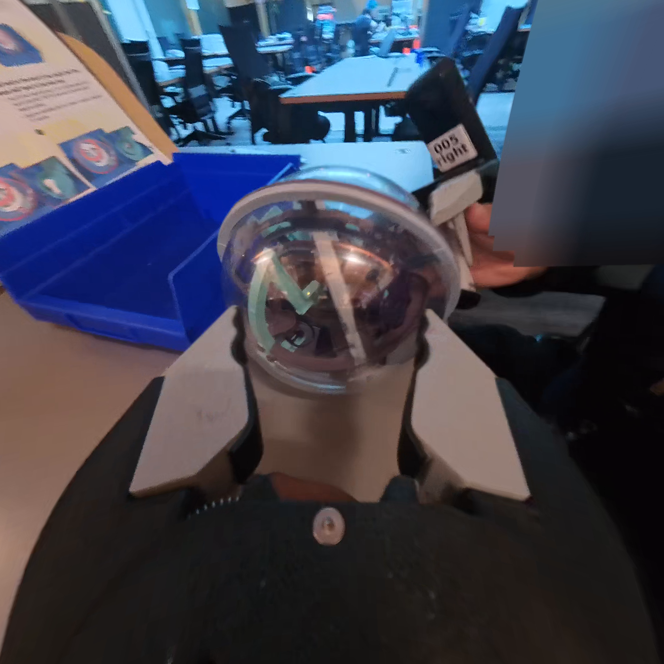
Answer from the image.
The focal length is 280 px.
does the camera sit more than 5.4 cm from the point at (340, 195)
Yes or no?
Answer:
Yes
